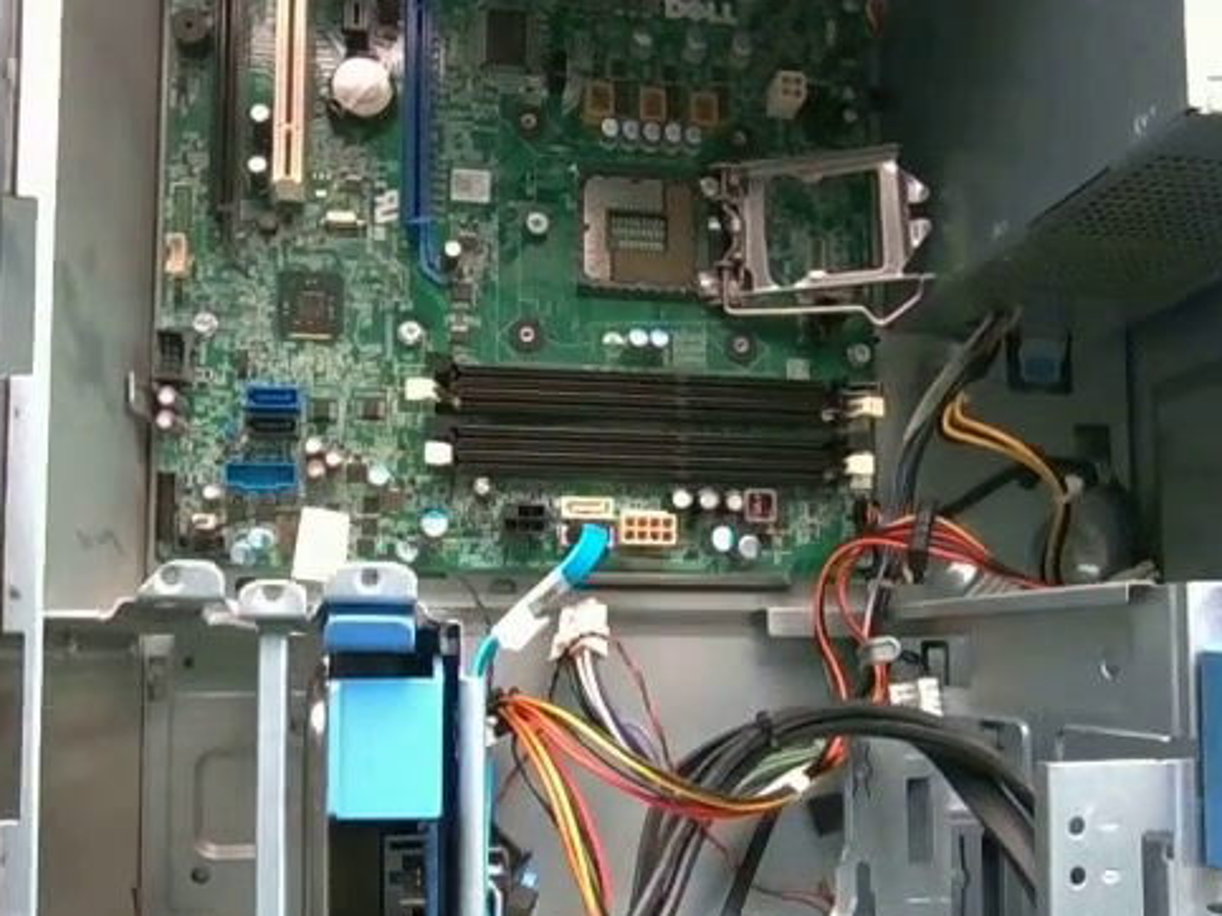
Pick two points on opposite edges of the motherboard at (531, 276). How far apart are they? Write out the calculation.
Real size ~ 21.8 cm
Endpoints: (162, 270), (825, 282)
Size in pixels = sqrt((825 - 162)**2 + (282 - 270)**2) = 663 px
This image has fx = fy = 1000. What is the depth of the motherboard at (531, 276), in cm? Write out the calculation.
Distance = focal length * real size / size in pixels = 1000 * 21.8 / 663 = 32.9 cm
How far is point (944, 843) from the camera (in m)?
0.306
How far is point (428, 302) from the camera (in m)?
0.336
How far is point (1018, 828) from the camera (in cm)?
24.4
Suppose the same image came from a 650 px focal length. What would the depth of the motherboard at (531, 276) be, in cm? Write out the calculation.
Distance = focal length * real size / size in pixels = 650 * 21.8 / 663 = 21.4 cm
